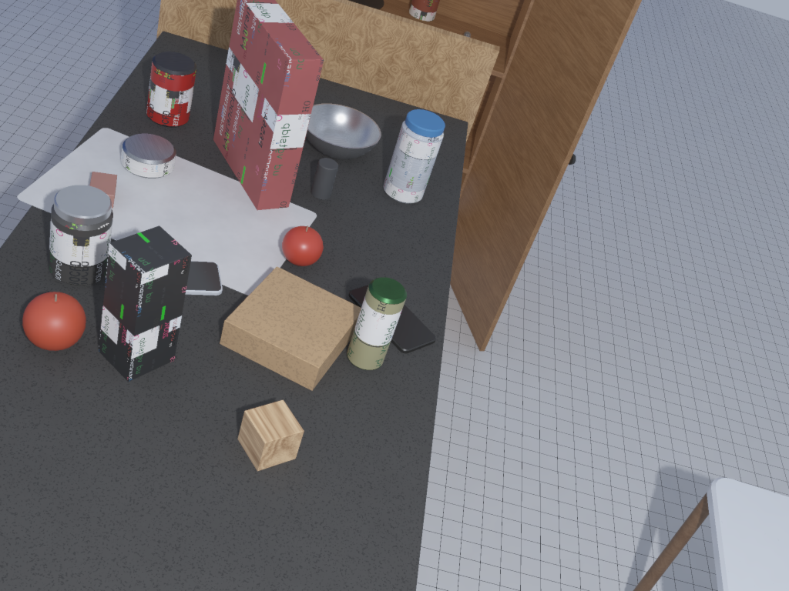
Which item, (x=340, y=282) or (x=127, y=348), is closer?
(x=127, y=348)

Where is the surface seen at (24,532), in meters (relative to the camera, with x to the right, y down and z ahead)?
(-0.394, 0.252, 1.029)

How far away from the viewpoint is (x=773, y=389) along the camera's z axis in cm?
289.6

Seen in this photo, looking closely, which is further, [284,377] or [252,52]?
[252,52]

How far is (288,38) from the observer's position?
1448mm

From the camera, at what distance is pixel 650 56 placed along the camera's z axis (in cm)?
465.3

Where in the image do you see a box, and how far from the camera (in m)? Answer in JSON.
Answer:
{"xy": [266, 101], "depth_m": 1.482}

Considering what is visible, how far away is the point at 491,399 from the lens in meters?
2.538

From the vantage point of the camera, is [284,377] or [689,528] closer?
[284,377]

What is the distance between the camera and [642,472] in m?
2.483

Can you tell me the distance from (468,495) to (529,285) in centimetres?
89.5

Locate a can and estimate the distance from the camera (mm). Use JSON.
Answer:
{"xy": [376, 323], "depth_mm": 1293}

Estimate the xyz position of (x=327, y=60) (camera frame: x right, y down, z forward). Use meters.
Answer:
(-0.134, -0.472, 1.936)

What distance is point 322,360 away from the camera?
4.198 ft

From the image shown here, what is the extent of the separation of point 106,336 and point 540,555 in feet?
4.300

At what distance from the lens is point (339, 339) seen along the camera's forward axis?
1.319 m

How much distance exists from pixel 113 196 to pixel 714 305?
2.252 meters

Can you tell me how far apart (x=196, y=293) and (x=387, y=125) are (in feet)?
2.180

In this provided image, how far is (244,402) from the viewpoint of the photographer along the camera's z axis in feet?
4.096
